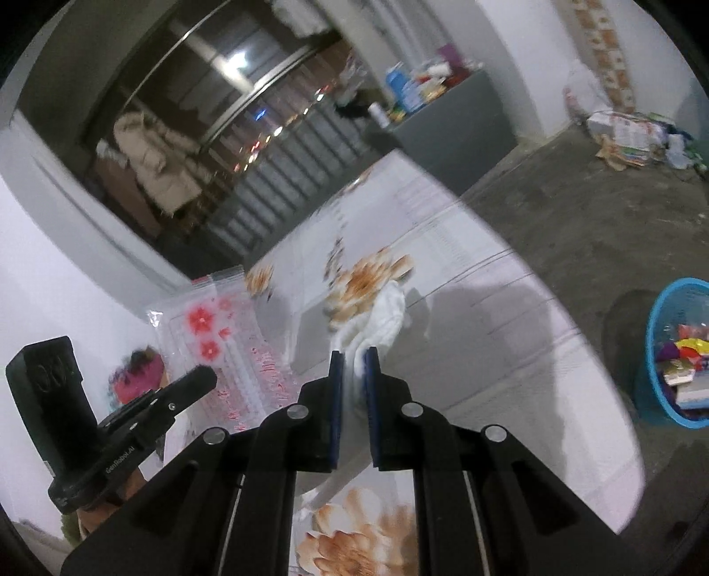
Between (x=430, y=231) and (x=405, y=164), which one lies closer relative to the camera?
(x=430, y=231)

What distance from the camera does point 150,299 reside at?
117.1 centimetres

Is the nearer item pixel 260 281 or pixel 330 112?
pixel 260 281

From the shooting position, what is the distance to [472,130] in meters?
0.89

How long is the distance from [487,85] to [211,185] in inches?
88.71

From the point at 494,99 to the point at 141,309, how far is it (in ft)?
6.37

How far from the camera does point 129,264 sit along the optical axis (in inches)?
44.03

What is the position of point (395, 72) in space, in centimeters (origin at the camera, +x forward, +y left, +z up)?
(71.9, -15.2, 78.3)

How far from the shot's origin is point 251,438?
2.67 inches

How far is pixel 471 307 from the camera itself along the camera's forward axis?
19.9 centimetres

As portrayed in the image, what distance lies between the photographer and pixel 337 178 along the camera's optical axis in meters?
2.28

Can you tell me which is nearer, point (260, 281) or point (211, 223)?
point (260, 281)

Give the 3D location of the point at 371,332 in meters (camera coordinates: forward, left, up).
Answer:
(0.143, -0.010, -0.020)

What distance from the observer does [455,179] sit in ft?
3.28

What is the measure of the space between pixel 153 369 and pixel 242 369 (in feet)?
4.73

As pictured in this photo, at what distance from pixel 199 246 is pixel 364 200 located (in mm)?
2542

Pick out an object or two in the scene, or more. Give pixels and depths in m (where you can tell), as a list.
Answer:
- blue bin (678, 350)
- table (488, 337): 0.175 m
- white tissue wad (381, 319): 0.149 m

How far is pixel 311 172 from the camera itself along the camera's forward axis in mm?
2286
